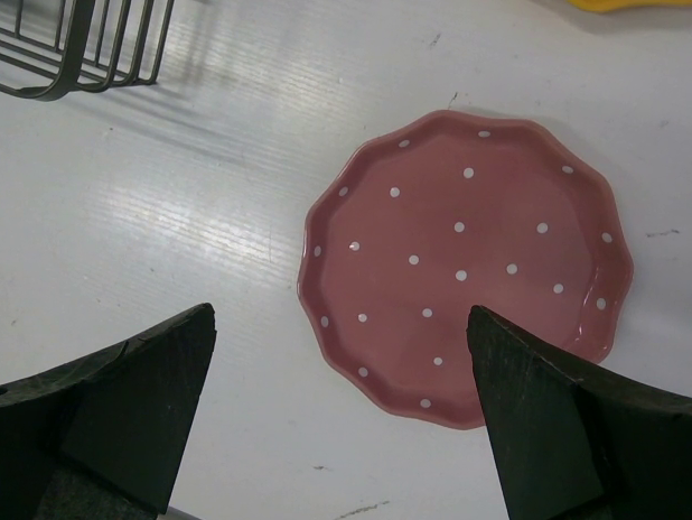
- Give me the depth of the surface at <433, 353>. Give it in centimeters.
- Maybe 29.2 centimeters.
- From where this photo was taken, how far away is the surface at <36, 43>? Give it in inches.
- The depth is 11.7 inches.
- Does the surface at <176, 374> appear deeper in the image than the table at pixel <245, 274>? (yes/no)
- No
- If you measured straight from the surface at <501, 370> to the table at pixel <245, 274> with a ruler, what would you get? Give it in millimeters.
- It comes to 229 millimeters.
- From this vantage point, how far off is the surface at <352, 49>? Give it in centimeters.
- The depth is 27.0 centimeters.
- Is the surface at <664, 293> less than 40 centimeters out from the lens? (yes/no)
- Yes
